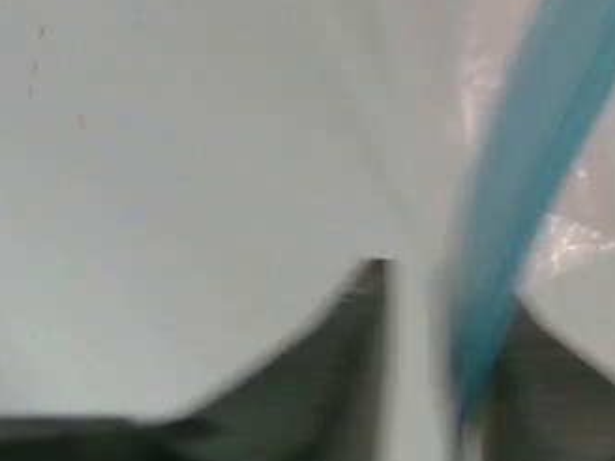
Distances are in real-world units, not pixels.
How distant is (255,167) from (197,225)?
36mm

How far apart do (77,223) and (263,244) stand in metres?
0.079

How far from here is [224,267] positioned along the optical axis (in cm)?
35.8

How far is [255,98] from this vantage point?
1.100 feet

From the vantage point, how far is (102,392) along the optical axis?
0.384m

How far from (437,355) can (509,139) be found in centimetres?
10.1

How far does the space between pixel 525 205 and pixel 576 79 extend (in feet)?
0.184

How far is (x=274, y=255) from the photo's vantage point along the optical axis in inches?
13.90

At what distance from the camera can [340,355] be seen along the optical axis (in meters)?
0.099

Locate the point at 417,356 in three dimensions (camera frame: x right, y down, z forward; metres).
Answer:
(0.049, 0.056, 0.357)

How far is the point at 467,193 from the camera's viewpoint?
0.332m

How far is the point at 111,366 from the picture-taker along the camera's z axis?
380 millimetres

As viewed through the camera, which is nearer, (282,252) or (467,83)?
(467,83)

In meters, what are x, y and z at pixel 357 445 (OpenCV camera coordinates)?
(0.005, 0.019, 0.075)

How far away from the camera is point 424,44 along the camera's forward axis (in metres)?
0.318

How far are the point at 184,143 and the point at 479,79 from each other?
12.4 cm

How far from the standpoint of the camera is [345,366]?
0.095 meters

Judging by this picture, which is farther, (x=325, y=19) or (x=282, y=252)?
(x=282, y=252)

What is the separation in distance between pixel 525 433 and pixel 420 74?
263 millimetres

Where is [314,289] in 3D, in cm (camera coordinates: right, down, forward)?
(0.4, 2.5, 35.5)

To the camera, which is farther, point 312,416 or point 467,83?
point 467,83

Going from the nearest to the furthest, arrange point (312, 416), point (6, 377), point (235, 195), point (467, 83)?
point (312, 416), point (467, 83), point (235, 195), point (6, 377)

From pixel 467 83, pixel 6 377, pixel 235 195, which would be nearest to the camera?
pixel 467 83
